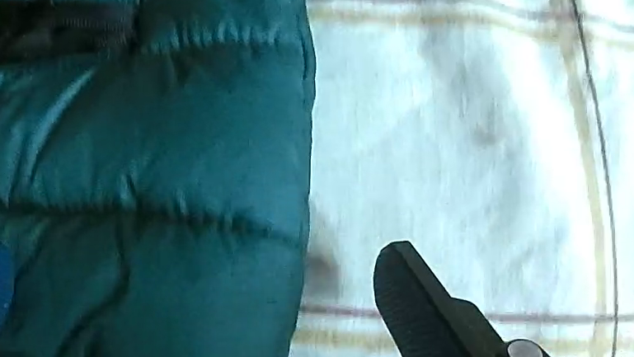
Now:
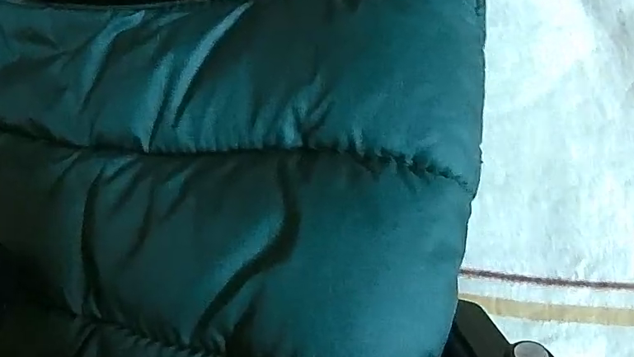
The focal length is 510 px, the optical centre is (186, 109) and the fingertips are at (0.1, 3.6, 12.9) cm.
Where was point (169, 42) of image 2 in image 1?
[25, 104]
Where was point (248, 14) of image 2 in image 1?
[93, 81]
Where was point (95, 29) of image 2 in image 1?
out of view
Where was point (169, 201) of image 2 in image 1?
[27, 252]
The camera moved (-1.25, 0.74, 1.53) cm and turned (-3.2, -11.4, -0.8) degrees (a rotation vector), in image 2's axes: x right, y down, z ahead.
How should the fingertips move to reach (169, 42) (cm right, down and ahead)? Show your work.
Match in image 1: (25, 104)
Lens distortion: too large to triangulate
Estimated depth ≈ 12.5 cm
Right of the camera = (x − centre x) × depth ÷ focal length = (169 − 186) × 12.5 ÷ 510 = -0.4 cm
Down from the camera = (y − centre y) × depth ÷ focal length = (42 − 109) × 12.5 ÷ 510 = -1.6 cm
From the fingertips = (right, down, depth) − fingertips = (-0.4, -1.6, 12.5) − (0.1, 3.6, 12.9) = (-0.5, -5.2, -0.4) cm
Between the fingers? no
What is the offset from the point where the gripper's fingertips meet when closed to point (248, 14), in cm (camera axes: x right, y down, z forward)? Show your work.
Match in image 1: (93, 81)
Lens distortion: small
With the camera's turn undone = (93, 81) rotated by (3.2, 11.4, 0.8) degrees = (196, 52)
Parallax in x = 196 − 248 = -52 px
Pixels from centre = 196 − 186 = 10 px
Depth = (focal length × move right − pixels from centre × move ahead) ÷ parallax = (510 × (-1.25) − 10 × 1.53) ÷ (-52) = (-637.5 − 15.3) ÷ (-52) = -652.8 ÷ (-52) = 12.6 cm
Right of the camera = (x − centre x) × depth ÷ focal length = (248 − 186) × 12.6 ÷ 510 = 1.5 cm
Down from the camera = (y − centre y) × depth ÷ focal length = (14 − 109) × 12.6 ÷ 510 = -2.3 cm
From the fingertips = (right, down, depth) − fingertips = (1.5, -2.3, 12.6) − (0.1, 3.6, 12.9) = (1.4, -5.9, -0.3) cm
Between the fingers? no
